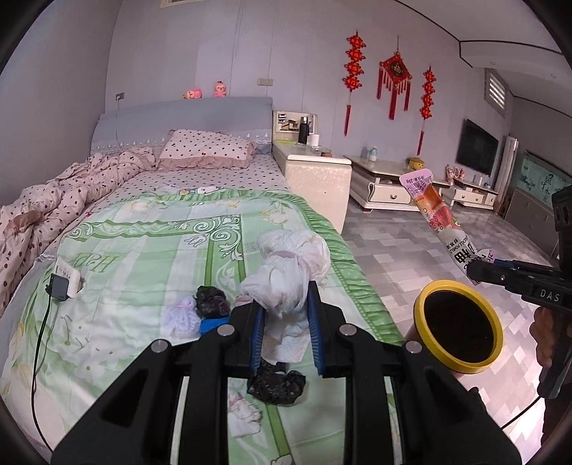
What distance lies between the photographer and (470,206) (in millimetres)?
2943

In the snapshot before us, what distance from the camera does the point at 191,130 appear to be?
1666mm

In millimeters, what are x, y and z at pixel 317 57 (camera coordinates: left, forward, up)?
(-345, 1874, 1968)

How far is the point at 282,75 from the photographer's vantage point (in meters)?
1.948

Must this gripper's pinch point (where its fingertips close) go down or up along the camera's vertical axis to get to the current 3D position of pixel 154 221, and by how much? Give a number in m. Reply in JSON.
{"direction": "up", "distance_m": 0.073}

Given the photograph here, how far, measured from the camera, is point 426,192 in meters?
0.184

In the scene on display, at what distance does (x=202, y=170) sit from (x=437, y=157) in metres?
3.357

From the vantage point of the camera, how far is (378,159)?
8.560 feet

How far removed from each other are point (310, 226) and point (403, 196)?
1938mm

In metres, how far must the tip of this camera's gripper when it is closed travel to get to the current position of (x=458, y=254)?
0.164

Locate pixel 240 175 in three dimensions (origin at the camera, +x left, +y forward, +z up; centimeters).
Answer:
(31.0, 141.3, 38.1)

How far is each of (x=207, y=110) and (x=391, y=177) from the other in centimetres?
196.9

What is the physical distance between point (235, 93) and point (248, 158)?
3.316ft

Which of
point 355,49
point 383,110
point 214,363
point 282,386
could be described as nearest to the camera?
point 214,363

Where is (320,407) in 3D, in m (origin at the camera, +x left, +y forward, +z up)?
(-0.048, 0.242, -0.254)

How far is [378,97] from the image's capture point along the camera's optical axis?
2.200 metres

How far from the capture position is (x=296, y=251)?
12.8 centimetres

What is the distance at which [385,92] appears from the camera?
216.8 cm

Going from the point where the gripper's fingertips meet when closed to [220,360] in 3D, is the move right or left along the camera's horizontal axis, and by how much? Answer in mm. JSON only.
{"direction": "left", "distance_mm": 23}

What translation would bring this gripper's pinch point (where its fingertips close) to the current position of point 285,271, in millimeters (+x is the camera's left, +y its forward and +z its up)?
(1, -16, 14)

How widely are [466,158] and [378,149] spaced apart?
6.883 ft

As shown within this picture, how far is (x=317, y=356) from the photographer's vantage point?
7.2 centimetres

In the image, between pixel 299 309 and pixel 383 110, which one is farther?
pixel 383 110

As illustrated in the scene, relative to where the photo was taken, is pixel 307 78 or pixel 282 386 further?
pixel 307 78

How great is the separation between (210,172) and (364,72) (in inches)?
85.24

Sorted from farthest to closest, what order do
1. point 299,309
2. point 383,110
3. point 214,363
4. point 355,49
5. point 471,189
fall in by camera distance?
point 471,189 > point 383,110 > point 355,49 > point 299,309 > point 214,363

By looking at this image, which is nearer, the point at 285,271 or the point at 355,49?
the point at 285,271
